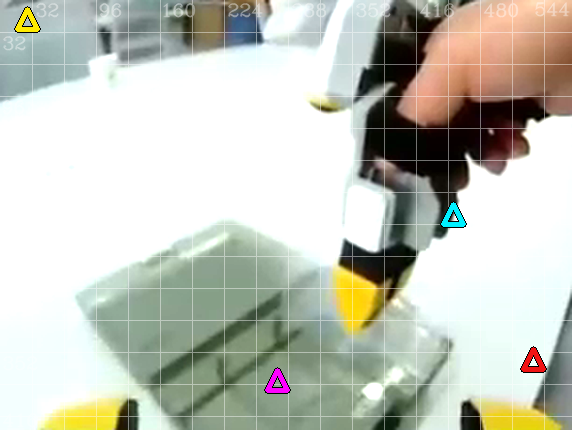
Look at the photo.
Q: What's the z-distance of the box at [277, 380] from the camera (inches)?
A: approximately 10.4 in
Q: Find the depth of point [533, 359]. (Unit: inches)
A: approximately 11.0 in
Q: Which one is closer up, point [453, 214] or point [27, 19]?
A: point [453, 214]
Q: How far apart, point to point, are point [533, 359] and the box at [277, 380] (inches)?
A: approximately 8.7 in
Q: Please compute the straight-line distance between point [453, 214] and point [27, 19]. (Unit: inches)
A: approximately 50.6 in
